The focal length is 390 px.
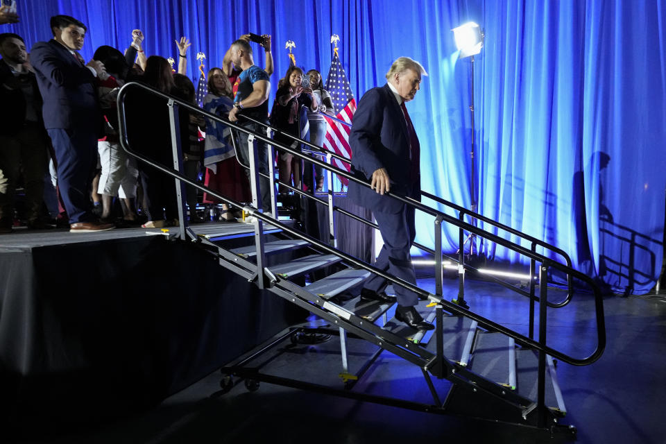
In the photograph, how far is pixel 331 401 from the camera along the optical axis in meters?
2.29

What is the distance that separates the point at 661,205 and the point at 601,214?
56 cm

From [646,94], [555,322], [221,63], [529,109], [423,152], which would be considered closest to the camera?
[555,322]

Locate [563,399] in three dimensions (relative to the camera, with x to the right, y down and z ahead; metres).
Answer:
(1.30, 1.01, 2.22)

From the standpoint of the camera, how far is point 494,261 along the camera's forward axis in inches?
217

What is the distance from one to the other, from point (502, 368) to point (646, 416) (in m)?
0.70

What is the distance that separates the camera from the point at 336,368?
273 centimetres

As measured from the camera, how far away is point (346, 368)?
7.97 ft

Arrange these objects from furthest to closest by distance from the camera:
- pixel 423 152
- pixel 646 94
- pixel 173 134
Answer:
pixel 423 152 > pixel 646 94 > pixel 173 134

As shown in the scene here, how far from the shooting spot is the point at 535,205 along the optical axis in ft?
16.8

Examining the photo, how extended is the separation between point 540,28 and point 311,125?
3.15 meters

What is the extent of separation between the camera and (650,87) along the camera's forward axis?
4.28 meters

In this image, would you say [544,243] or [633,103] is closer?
[544,243]

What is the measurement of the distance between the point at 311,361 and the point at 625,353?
7.46 ft

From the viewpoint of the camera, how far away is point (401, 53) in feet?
20.4

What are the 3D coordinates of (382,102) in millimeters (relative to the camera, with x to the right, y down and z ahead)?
(287, -693, 2273)

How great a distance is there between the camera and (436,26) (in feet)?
19.1

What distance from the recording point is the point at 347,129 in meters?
6.68

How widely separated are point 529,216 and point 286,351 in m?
3.78

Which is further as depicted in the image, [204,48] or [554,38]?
[204,48]

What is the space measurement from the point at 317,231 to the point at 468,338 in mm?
2078

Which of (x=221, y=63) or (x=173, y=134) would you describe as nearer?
(x=173, y=134)

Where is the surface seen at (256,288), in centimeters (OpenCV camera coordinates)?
(-62, 53, 317)
